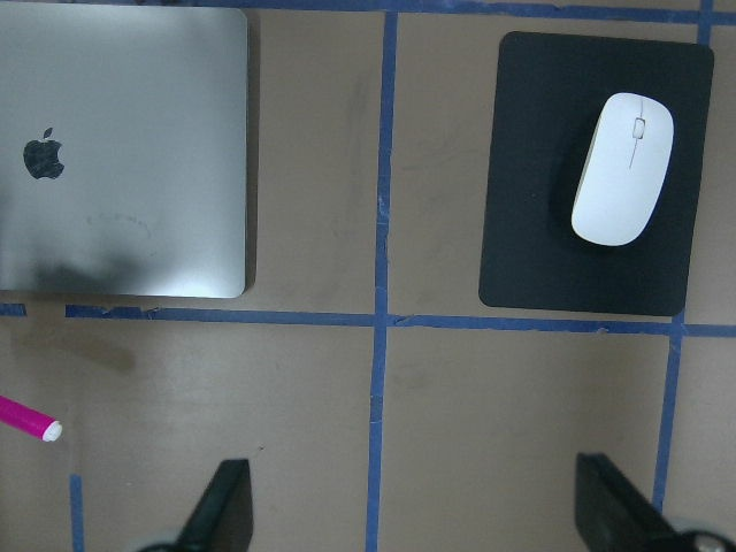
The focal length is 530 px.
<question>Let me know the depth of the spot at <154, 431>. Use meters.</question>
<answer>The range from the camera to the spot at <154, 431> is 0.44 meters.</answer>
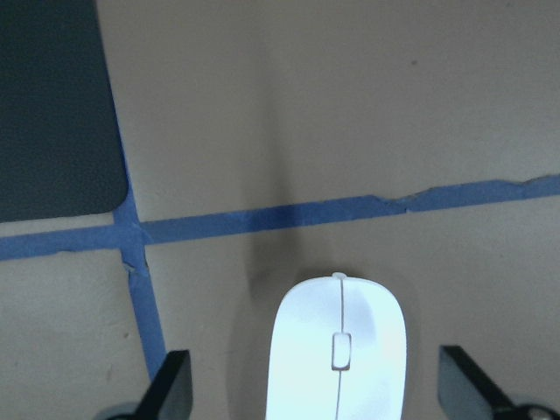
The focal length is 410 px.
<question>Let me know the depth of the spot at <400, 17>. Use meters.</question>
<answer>The range from the camera to the spot at <400, 17> is 0.15 meters.</answer>
